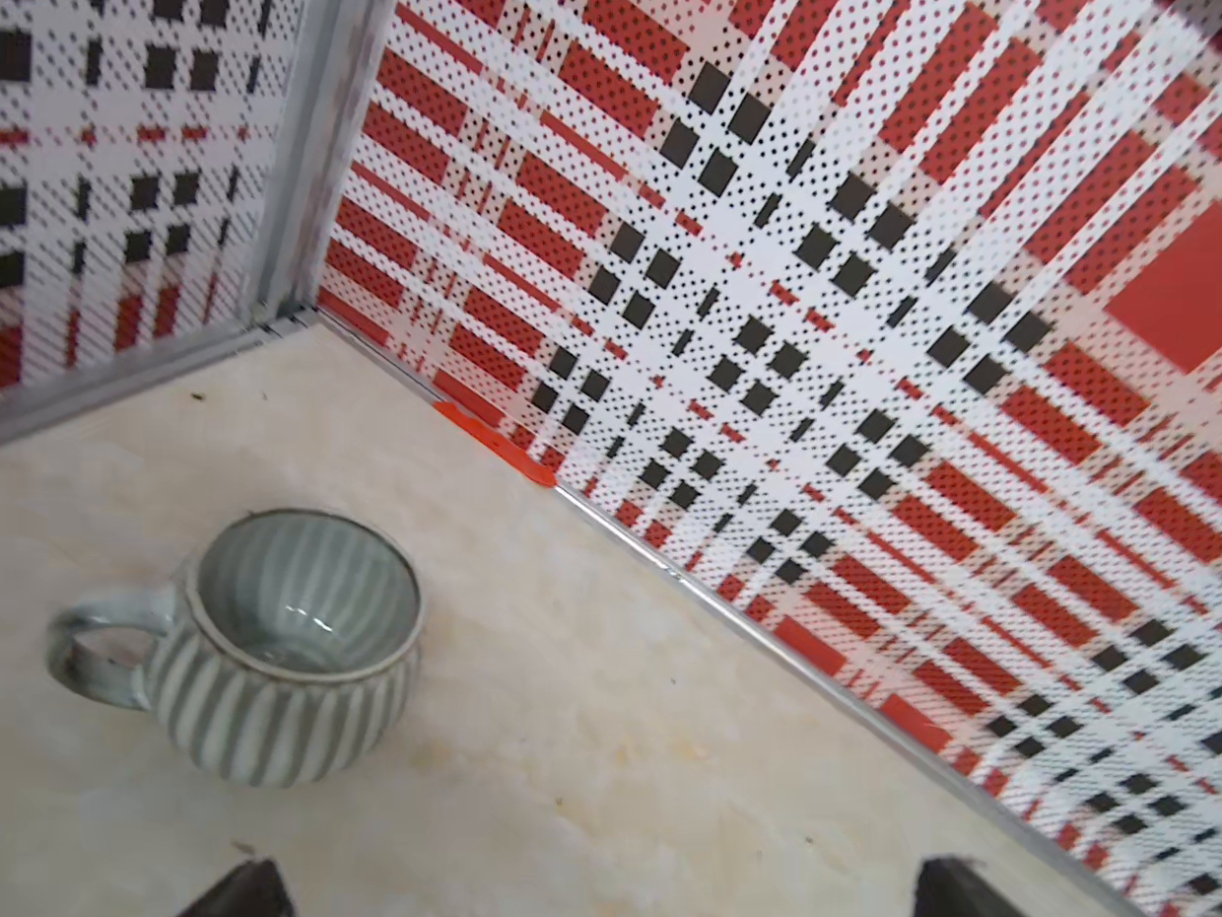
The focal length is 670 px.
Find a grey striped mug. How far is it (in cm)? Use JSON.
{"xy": [293, 643], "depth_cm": 30.4}
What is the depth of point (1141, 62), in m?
0.35
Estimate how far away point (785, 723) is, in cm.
47.6
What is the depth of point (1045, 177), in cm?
38.8
